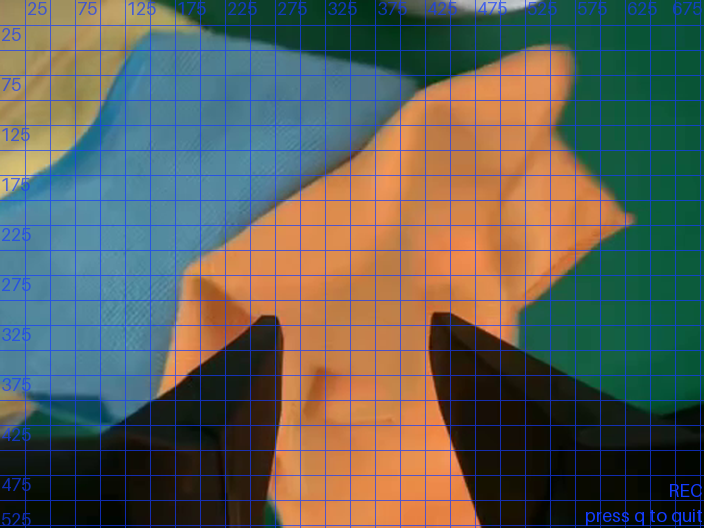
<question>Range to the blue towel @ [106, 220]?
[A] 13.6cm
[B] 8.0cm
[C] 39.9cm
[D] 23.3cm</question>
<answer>A</answer>
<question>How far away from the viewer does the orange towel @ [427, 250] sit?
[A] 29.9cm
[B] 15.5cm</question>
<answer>B</answer>
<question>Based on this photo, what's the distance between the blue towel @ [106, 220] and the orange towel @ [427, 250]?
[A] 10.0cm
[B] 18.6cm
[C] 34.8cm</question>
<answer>A</answer>
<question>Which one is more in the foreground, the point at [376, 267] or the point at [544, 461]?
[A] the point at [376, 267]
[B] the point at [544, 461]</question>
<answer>B</answer>
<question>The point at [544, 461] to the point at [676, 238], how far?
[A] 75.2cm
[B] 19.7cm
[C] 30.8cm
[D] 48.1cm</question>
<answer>B</answer>
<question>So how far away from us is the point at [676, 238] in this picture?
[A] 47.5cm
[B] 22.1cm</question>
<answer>B</answer>
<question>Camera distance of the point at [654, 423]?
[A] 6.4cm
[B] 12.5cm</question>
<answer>A</answer>
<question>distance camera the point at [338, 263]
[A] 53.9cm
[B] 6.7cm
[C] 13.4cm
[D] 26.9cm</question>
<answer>C</answer>
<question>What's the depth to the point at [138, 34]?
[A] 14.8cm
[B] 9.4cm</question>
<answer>A</answer>
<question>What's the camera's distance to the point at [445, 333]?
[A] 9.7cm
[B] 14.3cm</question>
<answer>A</answer>
